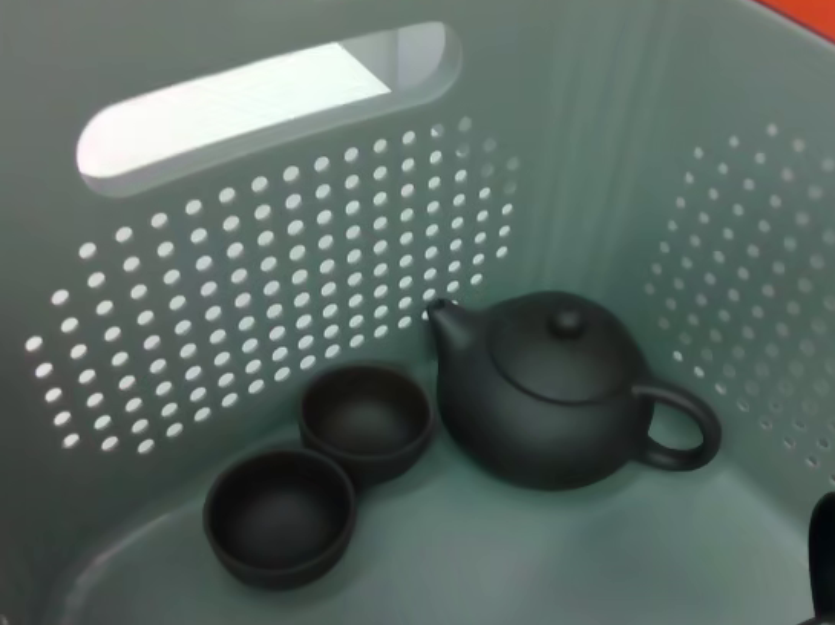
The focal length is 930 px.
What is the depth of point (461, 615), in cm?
31.3
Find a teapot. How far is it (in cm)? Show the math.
Pixel: (549, 394)
Edges: (436, 398), (667, 383)
Size in pixels = sqrt((667 - 436)^2 + (398 - 383)^2) = 231 px
Actual size: about 8.7 cm
Distance from the camera = focal length * actual size / size in pixels = 930 * 8.7 / 231 = 35.0 cm
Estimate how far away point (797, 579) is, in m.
0.34
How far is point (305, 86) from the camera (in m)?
0.48
